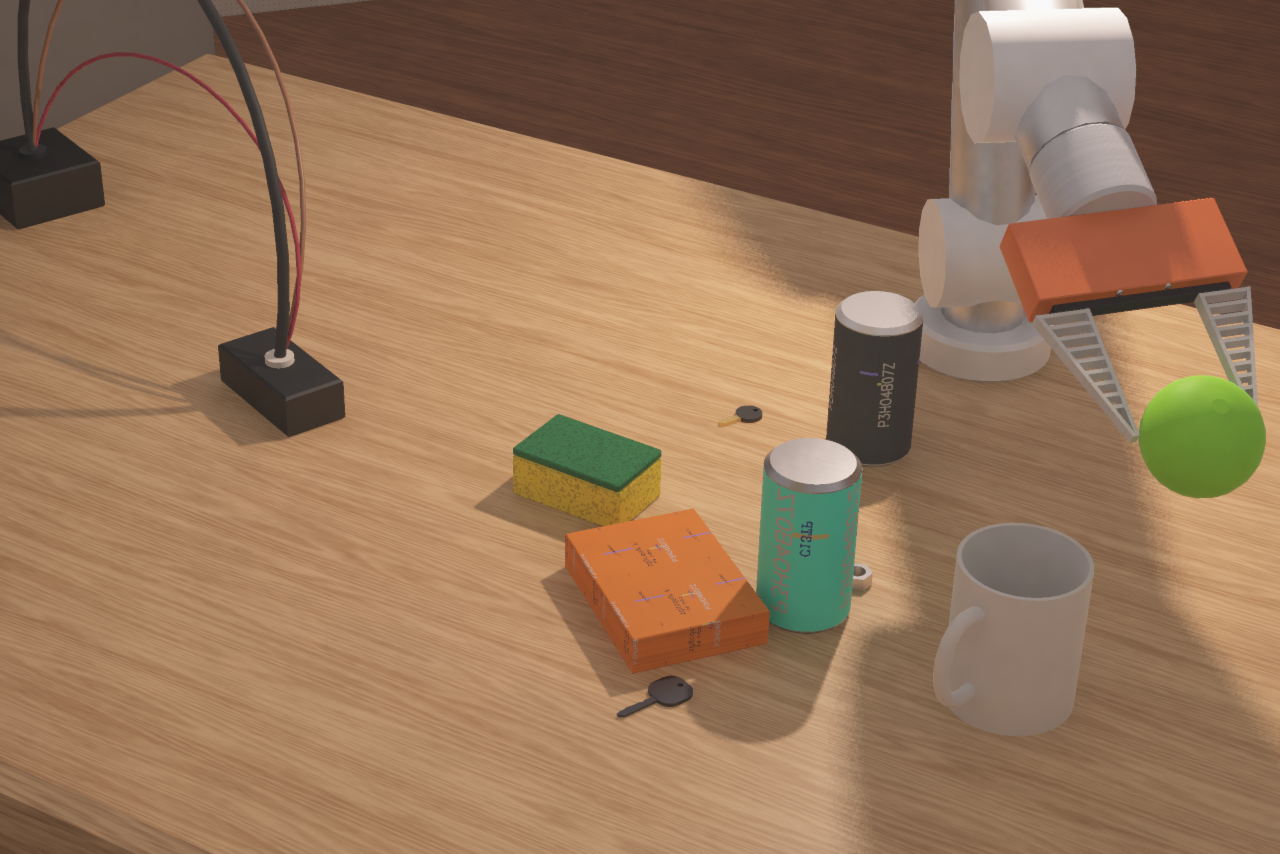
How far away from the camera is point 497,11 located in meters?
4.21

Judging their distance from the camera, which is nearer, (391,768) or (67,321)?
(391,768)

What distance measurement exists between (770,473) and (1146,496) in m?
0.36

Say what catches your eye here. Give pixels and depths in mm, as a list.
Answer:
- mug [1011,638]: 1404 mm
- can [874,376]: 1671 mm

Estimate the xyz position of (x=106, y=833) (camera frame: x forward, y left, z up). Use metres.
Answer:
(1.145, 0.273, -0.208)

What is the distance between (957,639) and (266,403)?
24.50 inches

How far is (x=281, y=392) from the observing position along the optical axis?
1.72m

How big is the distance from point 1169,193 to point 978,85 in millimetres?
2151

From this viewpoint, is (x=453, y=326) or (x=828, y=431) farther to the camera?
(x=453, y=326)

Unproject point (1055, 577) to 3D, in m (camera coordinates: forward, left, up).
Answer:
(1.466, -0.273, -0.099)

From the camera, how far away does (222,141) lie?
220.6 cm

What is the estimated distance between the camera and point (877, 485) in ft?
5.56

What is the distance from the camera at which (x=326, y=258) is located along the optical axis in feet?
6.55

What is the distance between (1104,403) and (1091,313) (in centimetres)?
7.1

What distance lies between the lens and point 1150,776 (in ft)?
4.63

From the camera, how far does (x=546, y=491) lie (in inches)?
65.06

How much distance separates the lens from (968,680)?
1438 mm
